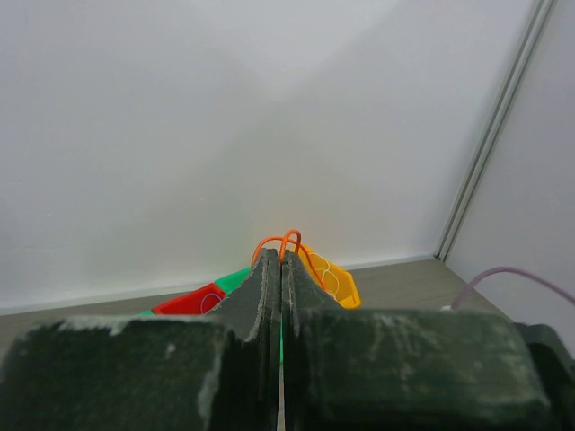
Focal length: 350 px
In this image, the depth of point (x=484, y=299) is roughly eighty-five centimetres.
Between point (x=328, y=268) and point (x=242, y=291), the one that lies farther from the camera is point (x=328, y=268).
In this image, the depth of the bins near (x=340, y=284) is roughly seventy-three centimetres.
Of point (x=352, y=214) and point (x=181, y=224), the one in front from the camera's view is point (x=181, y=224).
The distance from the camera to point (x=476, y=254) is ninety-two centimetres.
